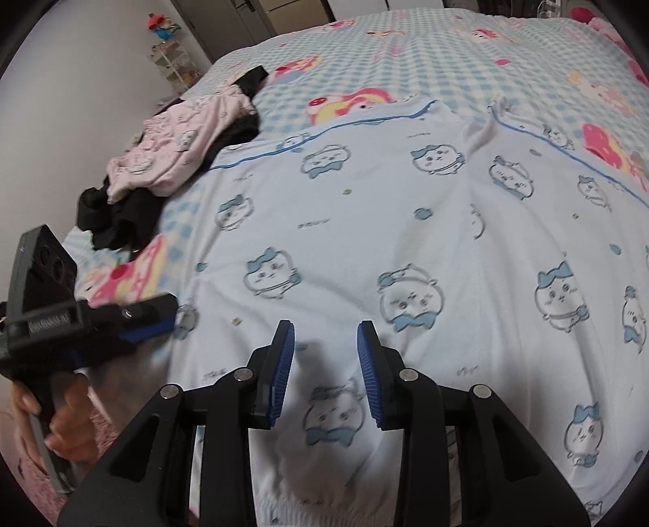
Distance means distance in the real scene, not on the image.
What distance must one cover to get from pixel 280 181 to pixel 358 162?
68 mm

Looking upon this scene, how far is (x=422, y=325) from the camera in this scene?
4.73 inches

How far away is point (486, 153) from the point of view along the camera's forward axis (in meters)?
0.153

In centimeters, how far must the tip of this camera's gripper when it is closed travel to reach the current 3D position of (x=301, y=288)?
3.6

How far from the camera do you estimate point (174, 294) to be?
18.9cm

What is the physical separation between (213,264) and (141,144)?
31.1cm

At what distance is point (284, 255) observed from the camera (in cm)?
16.9

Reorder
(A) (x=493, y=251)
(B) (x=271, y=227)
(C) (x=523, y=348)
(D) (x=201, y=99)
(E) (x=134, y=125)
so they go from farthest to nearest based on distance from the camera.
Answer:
(E) (x=134, y=125) → (D) (x=201, y=99) → (B) (x=271, y=227) → (A) (x=493, y=251) → (C) (x=523, y=348)

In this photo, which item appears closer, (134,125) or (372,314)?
(372,314)

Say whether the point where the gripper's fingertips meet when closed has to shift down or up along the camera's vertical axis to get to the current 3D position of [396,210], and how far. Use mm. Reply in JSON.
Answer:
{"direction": "up", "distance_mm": 73}

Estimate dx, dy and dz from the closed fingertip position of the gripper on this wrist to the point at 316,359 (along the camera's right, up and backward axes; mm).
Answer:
(-5, -15, -1)

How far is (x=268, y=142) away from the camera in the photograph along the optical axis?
0.255 m

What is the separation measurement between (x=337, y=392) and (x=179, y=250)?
19.2cm

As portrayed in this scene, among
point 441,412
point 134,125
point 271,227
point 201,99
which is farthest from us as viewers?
point 134,125

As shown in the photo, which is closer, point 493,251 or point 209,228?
point 493,251

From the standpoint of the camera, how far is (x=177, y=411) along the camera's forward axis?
6.0 cm

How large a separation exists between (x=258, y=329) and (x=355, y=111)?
0.785 feet

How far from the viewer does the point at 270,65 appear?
0.526m

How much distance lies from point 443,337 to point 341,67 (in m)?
0.481

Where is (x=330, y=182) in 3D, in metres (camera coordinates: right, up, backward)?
(0.006, 0.064, -0.185)

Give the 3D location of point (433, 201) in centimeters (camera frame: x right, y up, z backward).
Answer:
(7.3, 4.2, -15.0)

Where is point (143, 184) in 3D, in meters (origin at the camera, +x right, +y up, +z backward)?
(-0.246, 0.112, -0.264)

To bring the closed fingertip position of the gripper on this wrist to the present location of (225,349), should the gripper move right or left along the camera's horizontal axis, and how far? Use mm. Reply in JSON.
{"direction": "left", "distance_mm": 65}

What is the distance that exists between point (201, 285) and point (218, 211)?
0.077 metres

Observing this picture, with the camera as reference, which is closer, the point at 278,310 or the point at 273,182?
the point at 278,310

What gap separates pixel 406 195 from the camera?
15.8cm

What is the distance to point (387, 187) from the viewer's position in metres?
0.166
